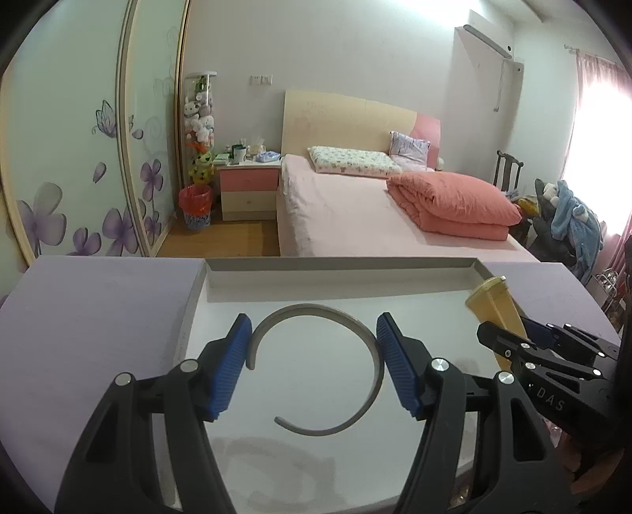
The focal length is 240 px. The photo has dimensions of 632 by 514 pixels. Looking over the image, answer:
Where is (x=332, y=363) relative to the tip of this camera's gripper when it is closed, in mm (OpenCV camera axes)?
(14, 48, 47)

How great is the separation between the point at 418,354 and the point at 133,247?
5.032 ft

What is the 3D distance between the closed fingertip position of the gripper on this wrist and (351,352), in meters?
0.077

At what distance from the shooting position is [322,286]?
242 mm

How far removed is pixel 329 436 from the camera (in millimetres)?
128

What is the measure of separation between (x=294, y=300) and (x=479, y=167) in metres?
3.058

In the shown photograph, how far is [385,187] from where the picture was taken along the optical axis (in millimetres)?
1524

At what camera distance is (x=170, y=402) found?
0.174ft

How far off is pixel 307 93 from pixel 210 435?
206.5 centimetres

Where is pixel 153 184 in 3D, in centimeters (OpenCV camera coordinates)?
(-109.2, -49.5, 132.5)

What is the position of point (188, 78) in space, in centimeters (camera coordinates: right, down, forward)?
(-98.6, -139.0, 130.3)

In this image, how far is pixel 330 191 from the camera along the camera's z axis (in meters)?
1.322

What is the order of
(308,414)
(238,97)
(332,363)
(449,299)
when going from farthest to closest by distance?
1. (238,97)
2. (449,299)
3. (332,363)
4. (308,414)

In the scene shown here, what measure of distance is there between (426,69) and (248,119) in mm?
1725

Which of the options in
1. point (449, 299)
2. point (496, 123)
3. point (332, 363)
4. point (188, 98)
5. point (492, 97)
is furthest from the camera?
point (496, 123)

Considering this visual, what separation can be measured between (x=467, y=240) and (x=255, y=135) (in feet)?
5.671

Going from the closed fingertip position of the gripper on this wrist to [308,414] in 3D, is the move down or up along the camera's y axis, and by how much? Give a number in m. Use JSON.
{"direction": "down", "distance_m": 0.072}

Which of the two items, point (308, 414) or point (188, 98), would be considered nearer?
point (308, 414)

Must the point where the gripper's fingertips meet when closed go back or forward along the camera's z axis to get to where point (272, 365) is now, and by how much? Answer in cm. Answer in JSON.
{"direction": "forward", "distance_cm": 3.9}

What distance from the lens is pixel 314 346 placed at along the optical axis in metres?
0.189

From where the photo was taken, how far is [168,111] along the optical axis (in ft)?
4.363

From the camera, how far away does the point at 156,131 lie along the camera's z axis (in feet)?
4.012

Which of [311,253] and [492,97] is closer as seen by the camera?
[311,253]

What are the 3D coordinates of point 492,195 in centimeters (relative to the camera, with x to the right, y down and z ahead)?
(97.0, -34.0, 103.8)

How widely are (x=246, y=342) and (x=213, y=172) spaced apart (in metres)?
1.883

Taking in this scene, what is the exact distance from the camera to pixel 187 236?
1.619 metres

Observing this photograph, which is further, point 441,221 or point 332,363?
point 441,221
